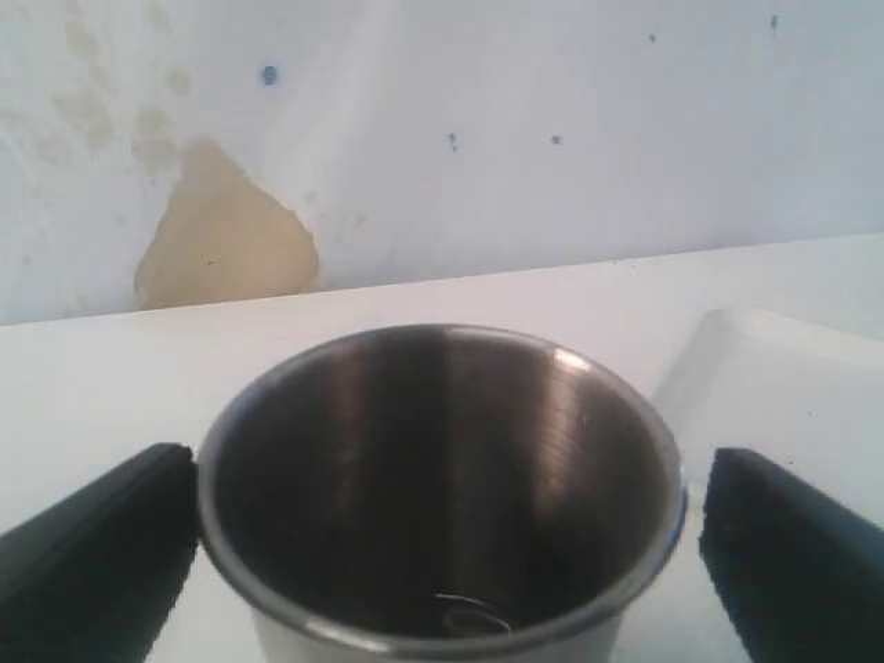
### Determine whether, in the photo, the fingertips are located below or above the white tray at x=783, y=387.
Below

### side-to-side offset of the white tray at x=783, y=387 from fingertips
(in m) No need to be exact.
Right: 0.19 m

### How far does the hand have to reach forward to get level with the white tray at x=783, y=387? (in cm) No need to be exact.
Approximately 24 cm

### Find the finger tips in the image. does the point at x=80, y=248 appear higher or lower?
Higher

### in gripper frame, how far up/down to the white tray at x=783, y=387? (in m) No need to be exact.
Down: 0.11 m

